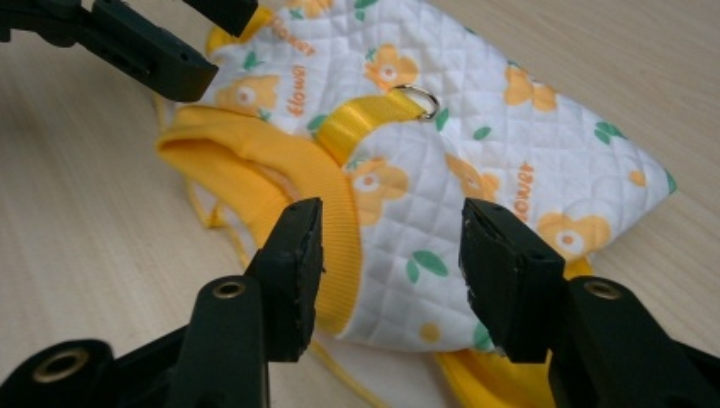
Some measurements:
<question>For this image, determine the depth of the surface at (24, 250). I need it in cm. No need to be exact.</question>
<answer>The camera is 17 cm from the surface at (24, 250).</answer>
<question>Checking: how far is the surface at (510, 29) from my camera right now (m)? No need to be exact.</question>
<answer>I'd estimate 0.24 m.</answer>
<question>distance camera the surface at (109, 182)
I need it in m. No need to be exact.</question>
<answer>Estimated at 0.19 m.</answer>
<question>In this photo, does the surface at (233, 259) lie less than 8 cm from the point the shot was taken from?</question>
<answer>No.</answer>
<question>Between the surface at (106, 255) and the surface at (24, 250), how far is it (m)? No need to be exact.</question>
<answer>Roughly 0.04 m.</answer>
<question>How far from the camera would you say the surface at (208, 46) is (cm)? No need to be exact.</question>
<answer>I'd estimate 20 cm.</answer>
